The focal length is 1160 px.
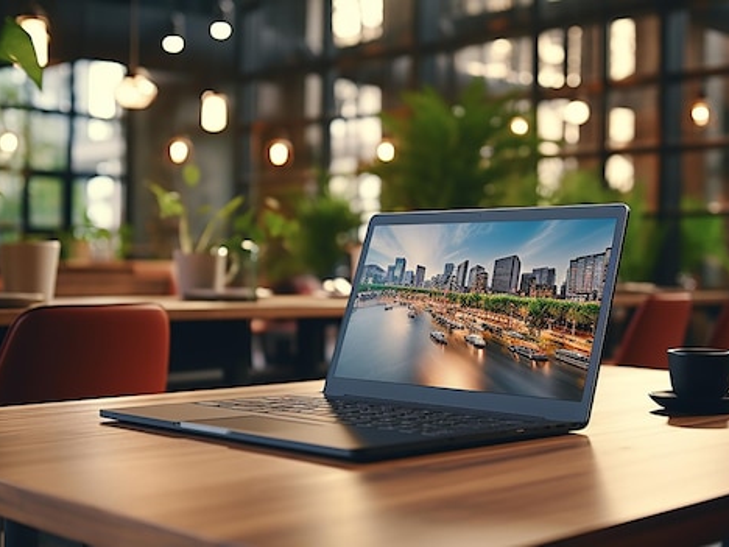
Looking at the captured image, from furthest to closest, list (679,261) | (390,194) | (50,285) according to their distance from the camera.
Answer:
(679,261) > (390,194) > (50,285)

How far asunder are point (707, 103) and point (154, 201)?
24.0 ft

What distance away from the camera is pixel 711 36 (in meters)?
9.22

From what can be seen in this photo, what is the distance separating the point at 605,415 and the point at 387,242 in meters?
0.35

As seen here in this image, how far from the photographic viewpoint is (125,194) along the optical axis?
13.9 metres

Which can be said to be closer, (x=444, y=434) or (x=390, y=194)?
(x=444, y=434)

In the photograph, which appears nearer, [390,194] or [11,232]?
[390,194]

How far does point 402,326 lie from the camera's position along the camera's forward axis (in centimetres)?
137

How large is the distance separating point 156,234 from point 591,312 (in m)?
12.9

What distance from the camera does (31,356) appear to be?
84.4 inches

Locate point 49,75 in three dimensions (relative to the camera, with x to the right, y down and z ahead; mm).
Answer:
(-3645, -2287, 13436)

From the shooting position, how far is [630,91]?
378 inches

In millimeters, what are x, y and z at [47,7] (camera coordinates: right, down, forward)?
(-3319, -2789, 12172)

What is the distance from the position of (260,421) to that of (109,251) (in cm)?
881

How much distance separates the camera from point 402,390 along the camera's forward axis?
1.34m

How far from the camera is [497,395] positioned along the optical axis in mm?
1244

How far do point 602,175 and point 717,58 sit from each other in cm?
129

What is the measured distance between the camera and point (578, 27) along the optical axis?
9971mm

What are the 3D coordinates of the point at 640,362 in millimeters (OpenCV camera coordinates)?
(864, 278, 3604)

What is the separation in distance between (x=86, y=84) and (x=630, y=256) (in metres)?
7.64

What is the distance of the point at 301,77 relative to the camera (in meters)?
12.8

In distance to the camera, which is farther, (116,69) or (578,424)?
(116,69)

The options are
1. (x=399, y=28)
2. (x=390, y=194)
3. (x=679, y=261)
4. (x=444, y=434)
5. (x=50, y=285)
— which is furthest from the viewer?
(x=399, y=28)
